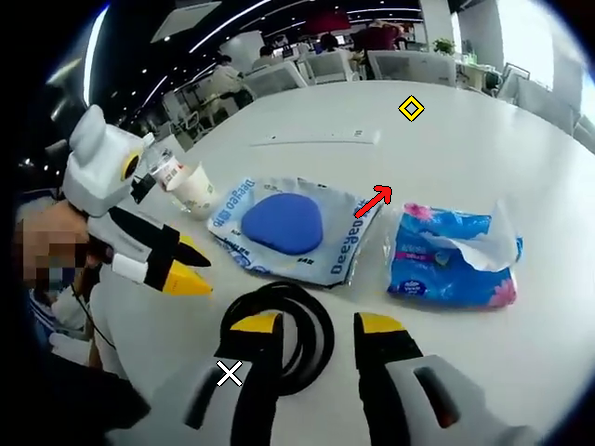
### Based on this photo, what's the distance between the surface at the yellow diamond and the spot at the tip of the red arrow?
Somewhere around 330 millimeters.

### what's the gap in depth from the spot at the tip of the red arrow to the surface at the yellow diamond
Approximately 151 millimeters.

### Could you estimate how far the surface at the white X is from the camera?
That's 50 millimeters.

